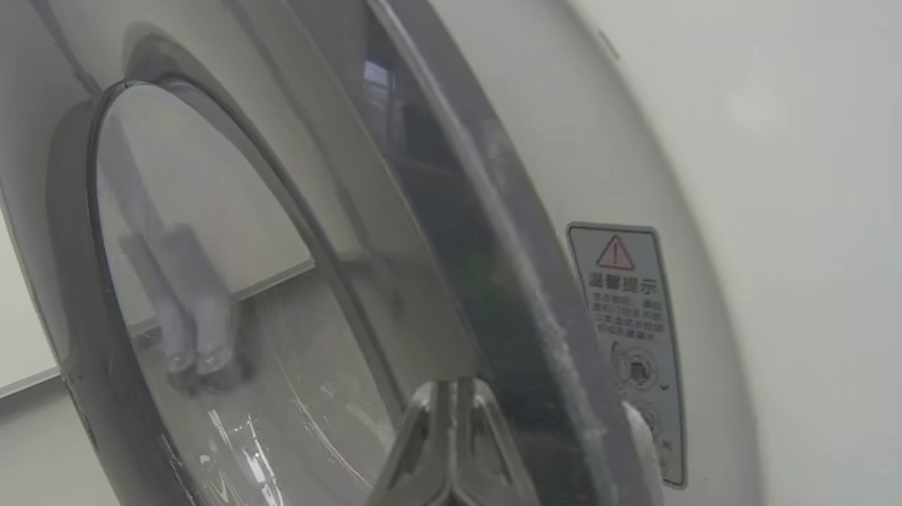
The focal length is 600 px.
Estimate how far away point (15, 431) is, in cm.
102.3
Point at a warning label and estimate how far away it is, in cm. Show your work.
Position in the image: (635, 348)
Edge pixels: (608, 225), (687, 472)
Size in pixels = sqrt((687 - 608)^2 + (472 - 225)^2) = 259 px
True size ≈ 7.6 cm
Depth = focal length * true size / size in pixels = 600 * 7.6 / 259 = 17.6 cm
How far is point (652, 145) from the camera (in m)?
0.142
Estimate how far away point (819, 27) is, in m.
0.115
